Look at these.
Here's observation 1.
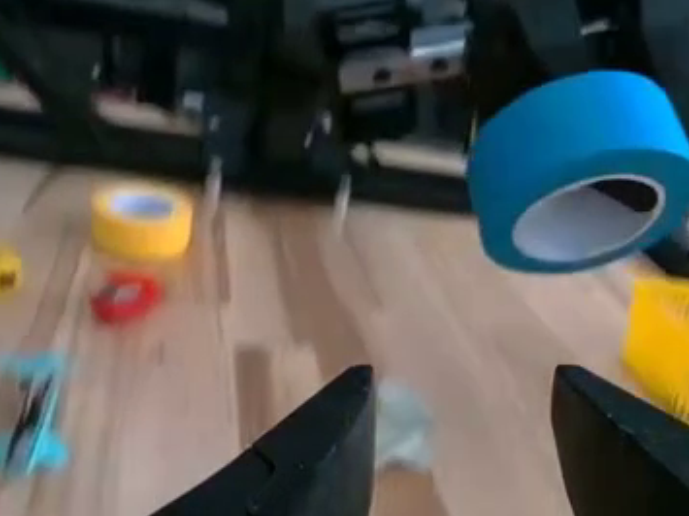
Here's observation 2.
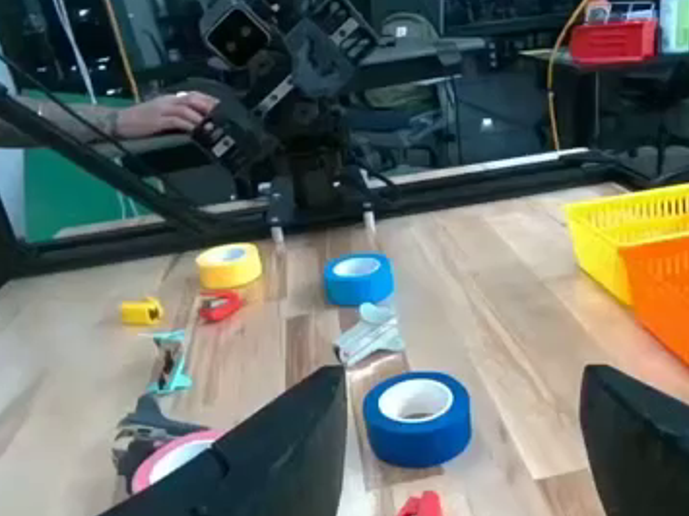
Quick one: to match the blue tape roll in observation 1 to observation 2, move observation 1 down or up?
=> Down.
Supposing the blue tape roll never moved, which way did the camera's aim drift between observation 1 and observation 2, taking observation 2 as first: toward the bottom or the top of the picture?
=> The bottom.
